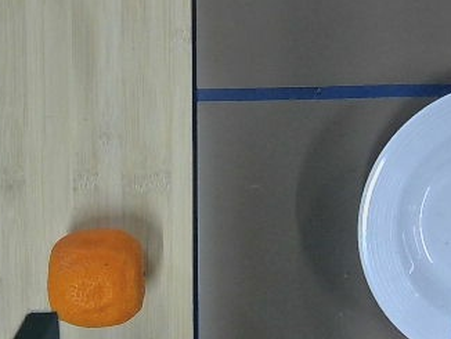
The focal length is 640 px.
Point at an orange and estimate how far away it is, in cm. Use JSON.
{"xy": [97, 264], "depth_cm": 46.9}
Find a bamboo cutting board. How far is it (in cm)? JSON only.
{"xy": [38, 111], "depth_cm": 51.0}
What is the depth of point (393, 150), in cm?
48.6
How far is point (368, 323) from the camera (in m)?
0.53
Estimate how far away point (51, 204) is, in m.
0.52
